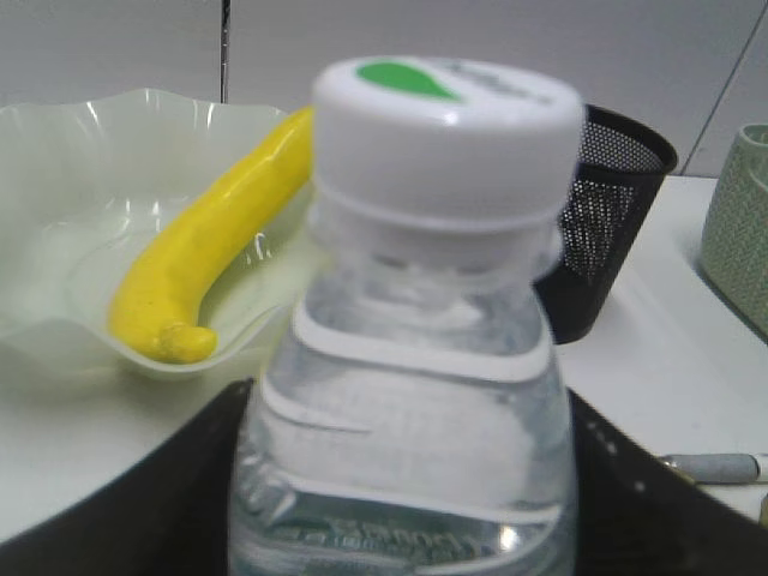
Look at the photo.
Suppose the image is mirrored so that its top and bottom trade places. Is the silver pen at (x=705, y=468) then on the left or right side?
a: left b: right
b
To centre the pen holder at (x=625, y=159) in a zoomed-in view, which direction should the image itself be dragged, left or right?
a: left b: right
a
To bring the silver pen at (x=705, y=468) to the middle of the view, should the image content be dragged right or left?
a: left b: right
a
